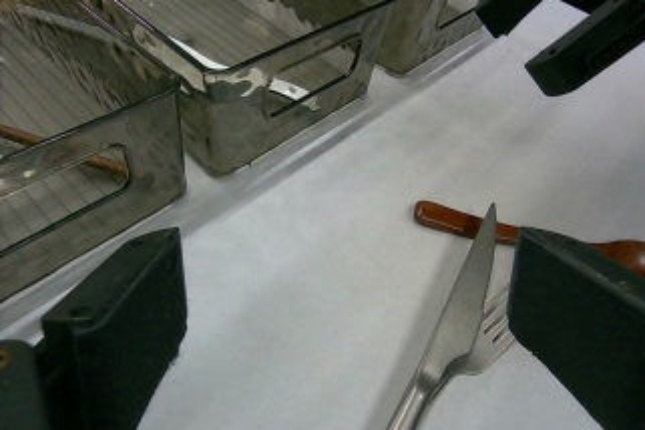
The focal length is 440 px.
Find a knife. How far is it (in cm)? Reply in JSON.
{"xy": [457, 328], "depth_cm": 21.5}
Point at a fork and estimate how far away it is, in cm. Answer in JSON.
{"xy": [495, 338], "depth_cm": 22.9}
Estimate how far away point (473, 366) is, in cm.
21.7
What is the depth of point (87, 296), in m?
0.070
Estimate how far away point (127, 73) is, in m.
0.234
